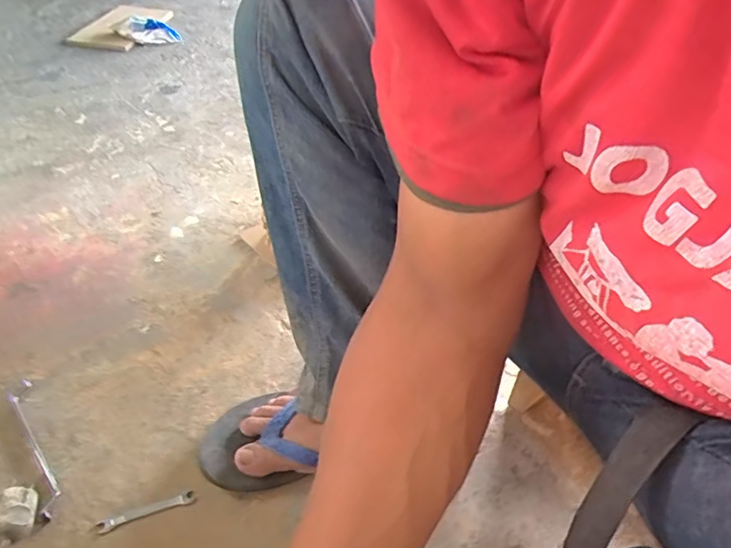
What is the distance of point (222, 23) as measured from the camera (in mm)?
1534

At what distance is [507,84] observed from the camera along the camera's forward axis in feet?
0.688

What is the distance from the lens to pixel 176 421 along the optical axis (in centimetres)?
58.2

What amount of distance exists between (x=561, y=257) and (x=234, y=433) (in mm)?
425

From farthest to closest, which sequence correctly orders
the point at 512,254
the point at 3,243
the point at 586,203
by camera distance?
the point at 3,243, the point at 512,254, the point at 586,203

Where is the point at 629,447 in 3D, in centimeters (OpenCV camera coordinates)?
(14.5, 9.6, 29.3)

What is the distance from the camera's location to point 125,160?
38.07 inches

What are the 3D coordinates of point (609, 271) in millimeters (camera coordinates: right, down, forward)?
(100, -1, 217)

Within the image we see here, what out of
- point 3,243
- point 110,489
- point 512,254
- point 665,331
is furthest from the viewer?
point 3,243

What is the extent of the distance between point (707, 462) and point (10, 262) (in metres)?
0.876

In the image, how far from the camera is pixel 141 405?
595 mm

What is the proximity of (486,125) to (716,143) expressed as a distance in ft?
0.264

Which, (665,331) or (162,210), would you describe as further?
(162,210)

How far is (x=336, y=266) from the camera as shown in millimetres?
445

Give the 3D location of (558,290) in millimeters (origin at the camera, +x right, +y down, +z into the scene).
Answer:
(119, 10, 325)

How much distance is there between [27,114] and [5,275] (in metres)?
0.568

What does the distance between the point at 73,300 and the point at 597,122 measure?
736 millimetres

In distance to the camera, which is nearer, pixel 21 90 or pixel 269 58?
pixel 269 58

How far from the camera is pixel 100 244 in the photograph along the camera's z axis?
2.623ft

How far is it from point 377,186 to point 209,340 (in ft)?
1.249

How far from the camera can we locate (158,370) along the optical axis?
24.84 inches

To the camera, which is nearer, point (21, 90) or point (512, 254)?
point (512, 254)

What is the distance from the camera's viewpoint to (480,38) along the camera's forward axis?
203mm
